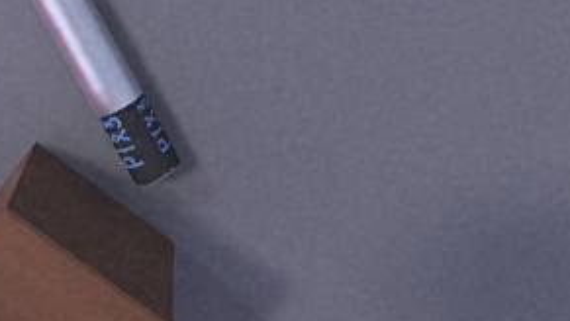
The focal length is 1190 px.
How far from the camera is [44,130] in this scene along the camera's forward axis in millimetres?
243

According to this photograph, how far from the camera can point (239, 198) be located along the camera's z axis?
251 mm

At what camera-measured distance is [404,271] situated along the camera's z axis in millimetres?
258

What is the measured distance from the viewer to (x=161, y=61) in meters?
0.241

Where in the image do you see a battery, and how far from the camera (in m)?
(106, 79), 0.230 m

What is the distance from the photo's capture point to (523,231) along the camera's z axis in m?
0.258

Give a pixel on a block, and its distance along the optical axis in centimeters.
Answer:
(53,290), 20.6 centimeters

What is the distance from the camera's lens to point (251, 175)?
0.818ft

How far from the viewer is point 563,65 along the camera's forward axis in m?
0.249

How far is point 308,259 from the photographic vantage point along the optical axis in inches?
10.06
